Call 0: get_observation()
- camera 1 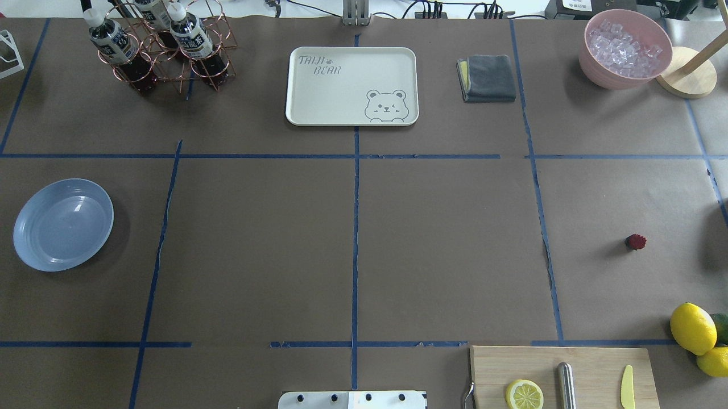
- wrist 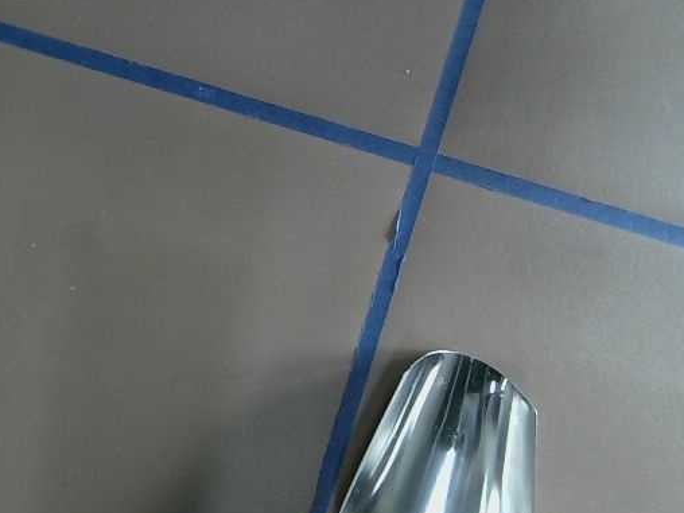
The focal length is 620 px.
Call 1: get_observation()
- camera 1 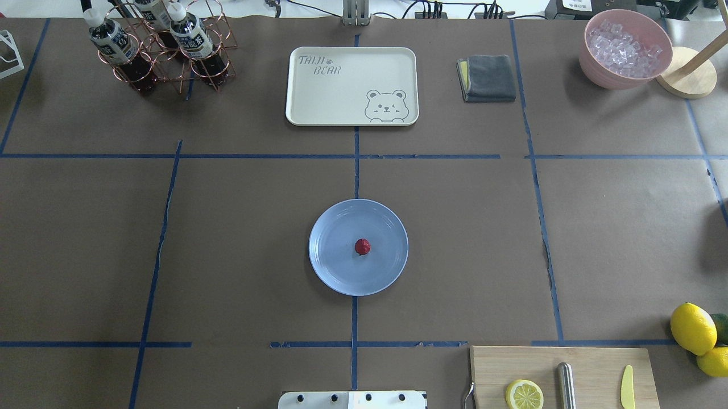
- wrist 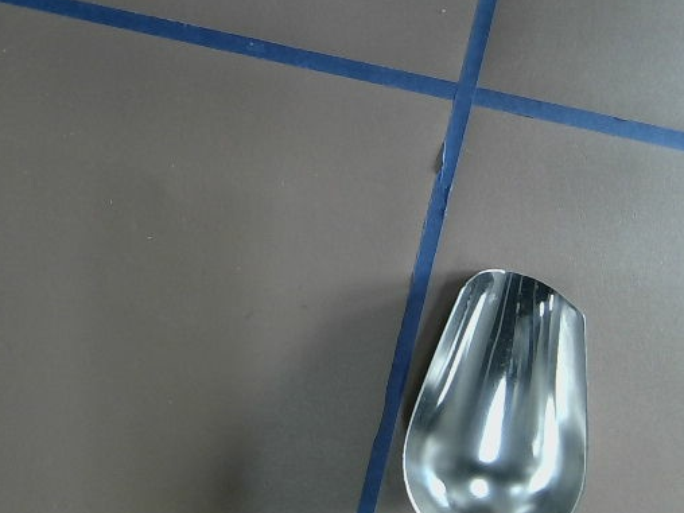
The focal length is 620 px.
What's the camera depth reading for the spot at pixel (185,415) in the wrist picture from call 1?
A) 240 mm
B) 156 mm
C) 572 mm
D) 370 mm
D) 370 mm
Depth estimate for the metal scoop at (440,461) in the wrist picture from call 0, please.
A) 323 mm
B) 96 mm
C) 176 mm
A) 323 mm
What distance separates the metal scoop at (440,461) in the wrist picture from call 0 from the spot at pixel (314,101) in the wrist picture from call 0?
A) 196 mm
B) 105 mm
A) 196 mm
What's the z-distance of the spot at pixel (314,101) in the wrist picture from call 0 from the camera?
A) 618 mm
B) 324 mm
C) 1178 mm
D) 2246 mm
B) 324 mm
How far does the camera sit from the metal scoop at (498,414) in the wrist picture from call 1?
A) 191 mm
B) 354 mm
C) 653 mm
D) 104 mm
B) 354 mm
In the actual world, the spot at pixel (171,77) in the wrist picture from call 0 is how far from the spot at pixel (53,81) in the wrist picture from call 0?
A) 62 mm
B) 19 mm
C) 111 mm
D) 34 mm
A) 62 mm
